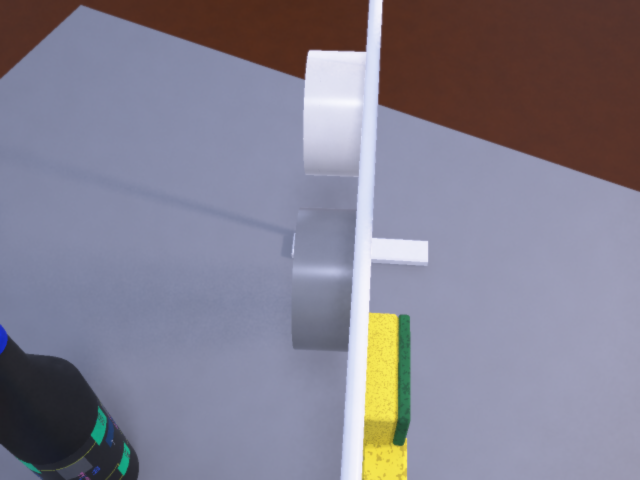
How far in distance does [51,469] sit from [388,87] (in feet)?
5.84

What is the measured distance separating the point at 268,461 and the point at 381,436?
14.64 inches

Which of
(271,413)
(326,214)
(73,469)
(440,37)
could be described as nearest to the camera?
(326,214)

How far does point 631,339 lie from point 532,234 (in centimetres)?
16.5

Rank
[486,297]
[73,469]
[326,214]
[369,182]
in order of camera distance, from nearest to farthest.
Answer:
[369,182] < [326,214] < [73,469] < [486,297]

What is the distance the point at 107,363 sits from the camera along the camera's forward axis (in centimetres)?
76.0

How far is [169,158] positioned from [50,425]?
480mm

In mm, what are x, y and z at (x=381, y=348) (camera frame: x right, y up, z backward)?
(31, -55, -357)

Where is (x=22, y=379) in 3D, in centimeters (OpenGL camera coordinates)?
(-20.6, -9.7, -48.6)

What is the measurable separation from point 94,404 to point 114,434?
0.209 feet

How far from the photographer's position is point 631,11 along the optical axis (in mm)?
2354

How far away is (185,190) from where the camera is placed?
896mm

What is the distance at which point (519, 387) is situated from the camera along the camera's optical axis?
0.74 metres

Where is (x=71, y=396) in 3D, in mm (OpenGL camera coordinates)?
(-187, -118, -527)

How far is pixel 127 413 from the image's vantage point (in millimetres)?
727

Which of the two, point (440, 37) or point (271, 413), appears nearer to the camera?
point (271, 413)

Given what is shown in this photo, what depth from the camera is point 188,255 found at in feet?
2.75

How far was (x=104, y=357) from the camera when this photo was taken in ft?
2.50

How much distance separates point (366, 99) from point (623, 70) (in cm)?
202.3

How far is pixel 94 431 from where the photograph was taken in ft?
1.85

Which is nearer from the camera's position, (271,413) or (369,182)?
(369,182)

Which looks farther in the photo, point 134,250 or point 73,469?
point 134,250

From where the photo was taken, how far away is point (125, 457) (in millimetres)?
647
